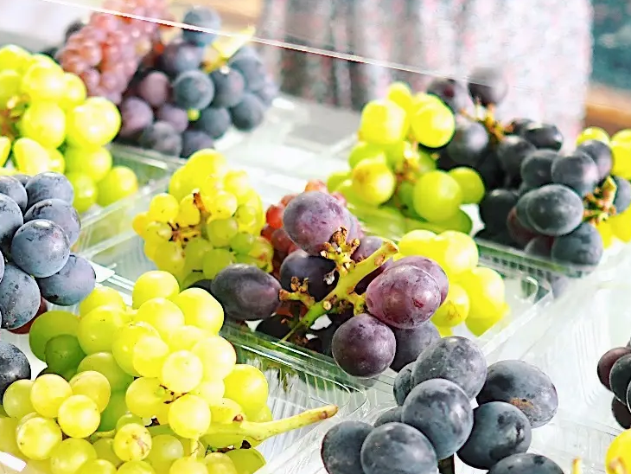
Input: Please report the distance between the lens and the bunch of green grapes @ 142,405. In millimetres, please. No need to be exact.
Output: About 736 millimeters.
